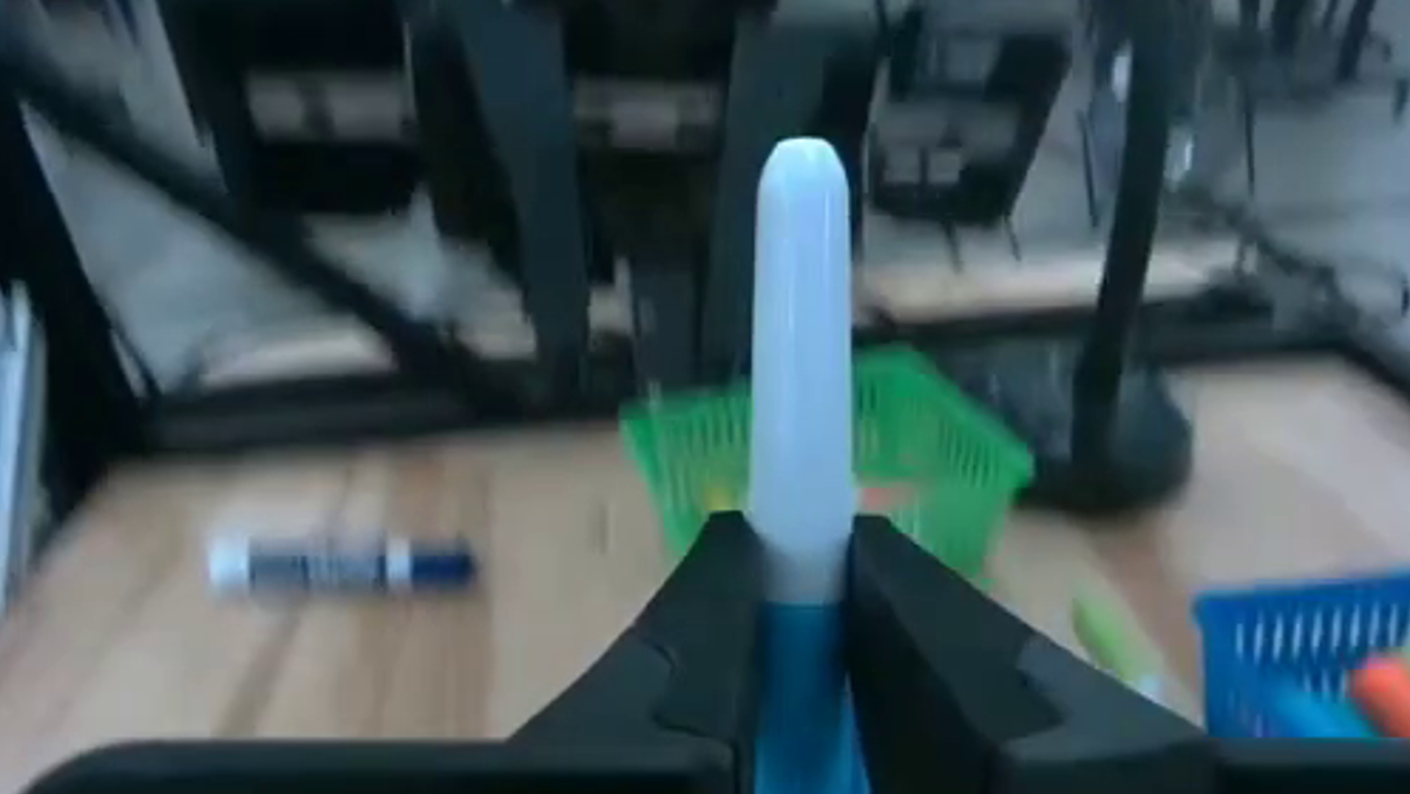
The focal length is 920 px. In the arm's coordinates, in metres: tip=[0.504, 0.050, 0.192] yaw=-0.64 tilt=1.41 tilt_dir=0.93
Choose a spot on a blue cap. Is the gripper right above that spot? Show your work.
Blue cap: at (795, 611)
Where the gripper would land: (799, 544)
Error right in the picture: about -0.002 m
Error up in the picture: about -0.015 m
Picture right, in the arm's axes = (cos(yaw), sin(yaw)) = (cos(-0.64), sin(-0.64)) = (0.802, -0.597)
Picture up, in the arm's axes = (-sin(yaw), cos(yaw)) = (0.597, 0.802)
Move = error right * picture right + error up * picture up = -0.002 * (0.802, -0.597) + (-0.015) * (0.597, 0.802) = (-0.011, -0.011) m
Target = tip + move = (0.504, 0.050) + (-0.011, -0.011) = (0.493, 0.039) m
Distance to move = sqrt((-0.011)^2 + (-0.011)^2) = 0.016 m
Lined up (within 0.02 m)? 0.016 < 0.02, so yes
